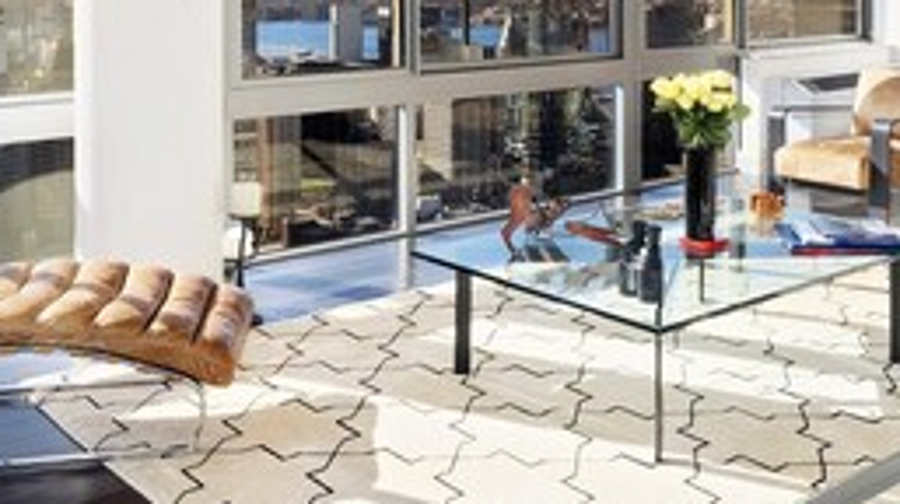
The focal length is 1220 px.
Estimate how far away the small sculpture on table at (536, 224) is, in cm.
427.0
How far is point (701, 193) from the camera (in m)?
4.170
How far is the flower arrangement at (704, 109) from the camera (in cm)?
407.4
